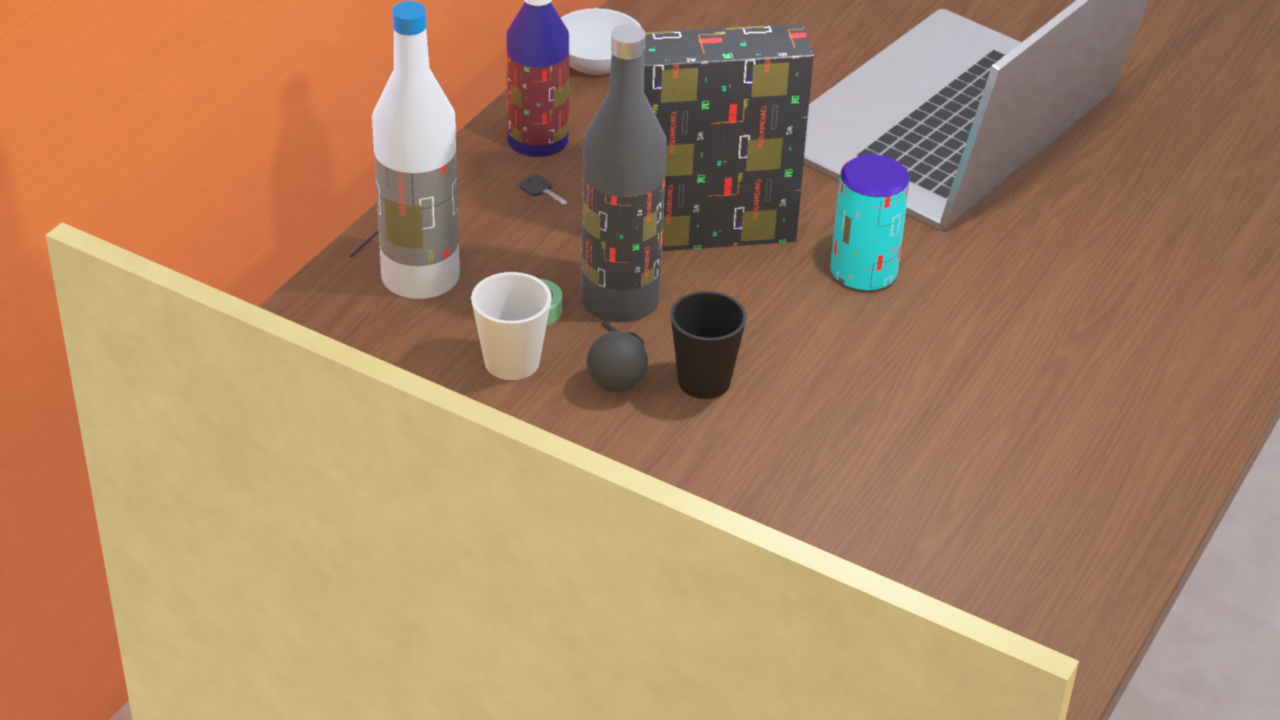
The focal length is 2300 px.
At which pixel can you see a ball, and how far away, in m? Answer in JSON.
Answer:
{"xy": [617, 361], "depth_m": 2.077}

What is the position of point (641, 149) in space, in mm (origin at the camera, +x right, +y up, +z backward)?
(1, 189, -2067)

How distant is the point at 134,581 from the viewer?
2.132 metres

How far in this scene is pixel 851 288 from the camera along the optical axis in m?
2.240

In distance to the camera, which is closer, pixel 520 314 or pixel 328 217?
pixel 520 314

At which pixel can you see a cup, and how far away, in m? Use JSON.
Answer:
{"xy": [706, 341], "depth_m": 2.053}

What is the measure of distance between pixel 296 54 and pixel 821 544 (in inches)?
39.32

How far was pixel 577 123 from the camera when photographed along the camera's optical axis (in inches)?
95.84

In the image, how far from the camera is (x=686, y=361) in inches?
82.01

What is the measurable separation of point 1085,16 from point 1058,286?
0.271 meters

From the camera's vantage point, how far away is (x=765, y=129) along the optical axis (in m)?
2.194

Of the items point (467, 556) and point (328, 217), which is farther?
point (328, 217)

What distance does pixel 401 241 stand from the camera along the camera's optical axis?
2166mm

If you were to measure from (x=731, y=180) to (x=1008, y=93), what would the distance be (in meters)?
0.280

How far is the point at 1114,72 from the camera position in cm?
247.0

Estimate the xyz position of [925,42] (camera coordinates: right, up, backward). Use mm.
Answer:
(317, 352, -2549)

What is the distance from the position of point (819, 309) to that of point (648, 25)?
517mm

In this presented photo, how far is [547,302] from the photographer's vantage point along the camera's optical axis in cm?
208.9
